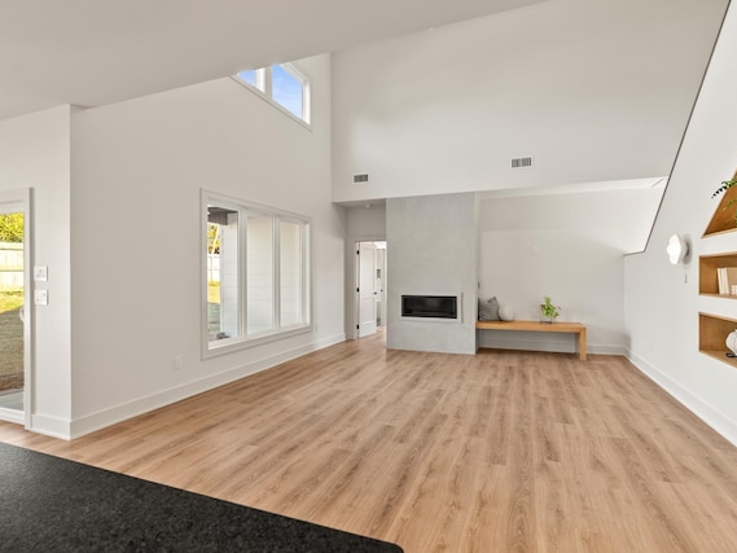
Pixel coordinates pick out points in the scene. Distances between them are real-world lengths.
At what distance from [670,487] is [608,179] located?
4.54 meters

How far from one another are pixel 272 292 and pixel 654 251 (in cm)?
509

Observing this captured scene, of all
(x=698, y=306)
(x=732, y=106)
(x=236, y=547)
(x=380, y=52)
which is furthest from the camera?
(x=380, y=52)

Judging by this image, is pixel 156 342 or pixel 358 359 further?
pixel 358 359

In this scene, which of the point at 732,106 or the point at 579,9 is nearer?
the point at 732,106

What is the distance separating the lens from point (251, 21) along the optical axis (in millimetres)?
1949

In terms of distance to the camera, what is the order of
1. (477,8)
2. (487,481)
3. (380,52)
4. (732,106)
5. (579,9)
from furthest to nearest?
(380,52) → (579,9) → (732,106) → (487,481) → (477,8)

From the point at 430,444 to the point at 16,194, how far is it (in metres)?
4.00

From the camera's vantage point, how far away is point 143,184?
370 cm

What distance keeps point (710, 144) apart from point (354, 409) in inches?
153

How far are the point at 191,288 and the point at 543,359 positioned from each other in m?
5.04

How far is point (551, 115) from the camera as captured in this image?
5.80 m

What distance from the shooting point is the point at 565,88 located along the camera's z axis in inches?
226

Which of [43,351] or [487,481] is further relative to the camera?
[43,351]

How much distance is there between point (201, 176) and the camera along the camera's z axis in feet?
14.2

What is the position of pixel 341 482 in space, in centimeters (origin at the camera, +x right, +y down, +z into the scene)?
(-16, 128, 239)

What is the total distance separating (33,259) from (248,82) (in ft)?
10.6

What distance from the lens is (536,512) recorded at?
2039 mm

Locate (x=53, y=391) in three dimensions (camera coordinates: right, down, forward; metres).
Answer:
(-2.53, 0.93, 3.20)

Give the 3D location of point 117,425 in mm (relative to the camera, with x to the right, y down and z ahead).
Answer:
(-2140, 1273, 3365)

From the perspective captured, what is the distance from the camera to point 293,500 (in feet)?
7.22

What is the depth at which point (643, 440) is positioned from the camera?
9.43 ft

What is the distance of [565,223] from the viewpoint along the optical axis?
6293 mm
